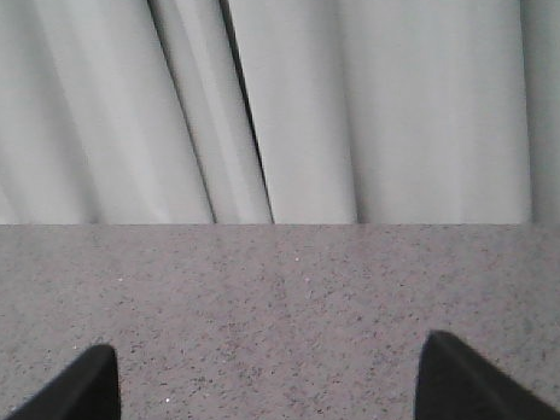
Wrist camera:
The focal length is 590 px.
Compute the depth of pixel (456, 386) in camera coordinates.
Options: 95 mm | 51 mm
95 mm
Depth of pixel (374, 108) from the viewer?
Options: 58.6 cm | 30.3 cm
58.6 cm
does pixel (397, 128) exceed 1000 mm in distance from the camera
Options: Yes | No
No
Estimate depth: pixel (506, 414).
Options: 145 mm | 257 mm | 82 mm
82 mm
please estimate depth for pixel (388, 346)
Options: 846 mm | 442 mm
442 mm
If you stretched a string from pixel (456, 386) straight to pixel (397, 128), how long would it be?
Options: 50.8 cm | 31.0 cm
50.8 cm
